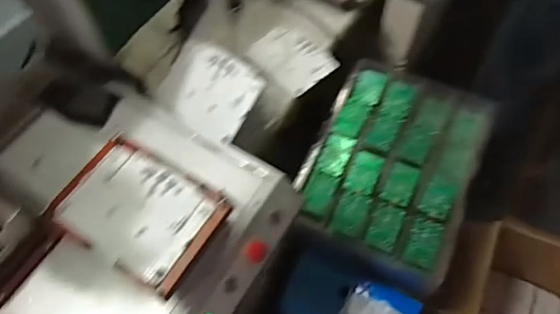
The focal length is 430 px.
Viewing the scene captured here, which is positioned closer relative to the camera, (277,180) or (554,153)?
(277,180)

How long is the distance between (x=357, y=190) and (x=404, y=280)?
212 millimetres

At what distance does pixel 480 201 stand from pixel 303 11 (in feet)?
2.857

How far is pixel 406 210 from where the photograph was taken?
93.5 cm

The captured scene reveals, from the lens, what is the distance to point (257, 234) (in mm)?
646

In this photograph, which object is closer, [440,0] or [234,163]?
[234,163]

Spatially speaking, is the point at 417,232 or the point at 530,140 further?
the point at 530,140

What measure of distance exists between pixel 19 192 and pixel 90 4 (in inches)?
12.91

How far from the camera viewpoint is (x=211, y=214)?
0.588m

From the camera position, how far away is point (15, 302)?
601 mm

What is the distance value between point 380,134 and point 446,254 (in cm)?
30.3

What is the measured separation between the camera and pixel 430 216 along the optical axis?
91.6 cm

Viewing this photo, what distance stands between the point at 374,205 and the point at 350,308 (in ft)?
0.754

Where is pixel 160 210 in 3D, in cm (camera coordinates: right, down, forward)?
(-16.2, 7.3, 58.8)

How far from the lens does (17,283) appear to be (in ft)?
1.997

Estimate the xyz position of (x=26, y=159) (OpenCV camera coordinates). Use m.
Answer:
(-0.394, 0.003, 0.673)

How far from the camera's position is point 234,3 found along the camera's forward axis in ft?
3.533

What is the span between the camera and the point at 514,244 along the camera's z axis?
1.399m

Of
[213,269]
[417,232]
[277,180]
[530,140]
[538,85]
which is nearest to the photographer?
[213,269]

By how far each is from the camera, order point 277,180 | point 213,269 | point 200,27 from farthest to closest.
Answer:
point 200,27, point 277,180, point 213,269

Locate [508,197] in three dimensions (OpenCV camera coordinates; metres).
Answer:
(0.775, 0.139, 1.469)

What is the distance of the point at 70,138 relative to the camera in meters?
0.709

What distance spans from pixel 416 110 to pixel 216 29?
0.528 m
